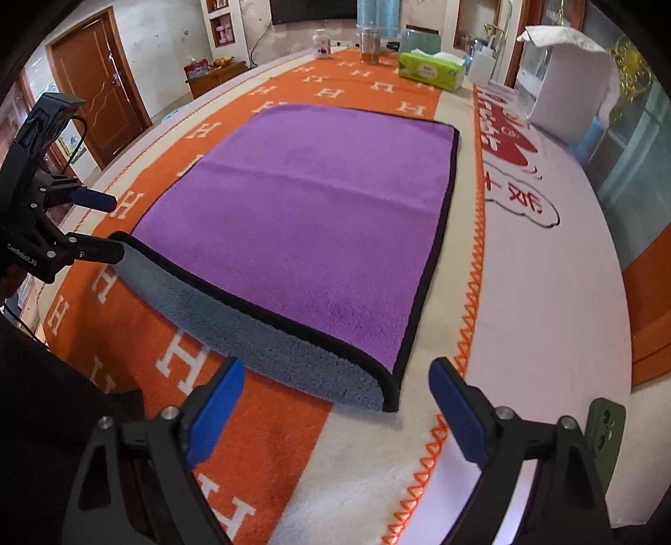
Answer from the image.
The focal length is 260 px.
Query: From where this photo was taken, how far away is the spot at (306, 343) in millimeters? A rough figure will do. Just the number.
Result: 134
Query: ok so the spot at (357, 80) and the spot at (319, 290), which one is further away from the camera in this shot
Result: spot at (357, 80)
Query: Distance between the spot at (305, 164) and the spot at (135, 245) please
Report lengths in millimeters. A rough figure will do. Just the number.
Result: 183
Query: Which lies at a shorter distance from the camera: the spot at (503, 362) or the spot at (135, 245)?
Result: spot at (503, 362)
